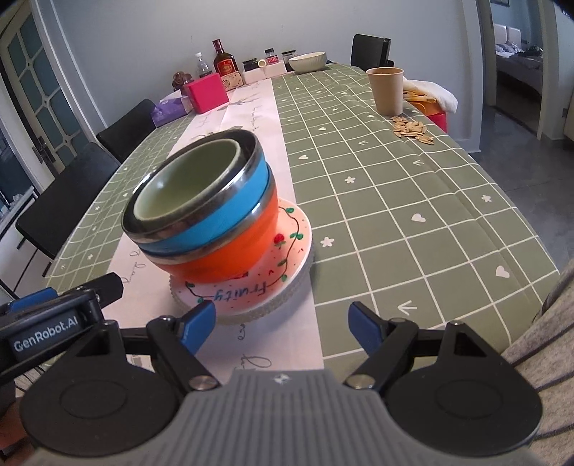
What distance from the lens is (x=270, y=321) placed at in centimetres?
22.0

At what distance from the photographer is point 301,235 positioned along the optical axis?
9.62 inches

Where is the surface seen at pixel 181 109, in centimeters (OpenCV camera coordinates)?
(-39.0, -51.0, 89.7)

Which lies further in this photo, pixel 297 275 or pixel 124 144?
pixel 124 144

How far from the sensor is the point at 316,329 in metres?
0.204

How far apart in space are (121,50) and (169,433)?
1.519 metres

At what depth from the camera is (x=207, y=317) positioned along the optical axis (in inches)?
4.69

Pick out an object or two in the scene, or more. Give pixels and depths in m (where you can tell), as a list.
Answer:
- stacked bowls (201, 212): 0.156 m
- striped sleeve (545, 344)

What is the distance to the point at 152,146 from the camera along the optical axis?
740 mm

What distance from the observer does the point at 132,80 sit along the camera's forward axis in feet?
3.352

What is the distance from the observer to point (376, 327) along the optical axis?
0.315ft

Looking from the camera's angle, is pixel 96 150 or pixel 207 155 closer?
pixel 207 155

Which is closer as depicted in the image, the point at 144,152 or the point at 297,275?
the point at 297,275

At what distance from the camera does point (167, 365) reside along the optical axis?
6.5 centimetres

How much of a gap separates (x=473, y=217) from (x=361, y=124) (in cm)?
28.4

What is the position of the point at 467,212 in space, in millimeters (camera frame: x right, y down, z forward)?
(200, -31, 238)

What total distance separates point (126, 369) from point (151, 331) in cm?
2.6

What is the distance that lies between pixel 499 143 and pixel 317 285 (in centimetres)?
224.6
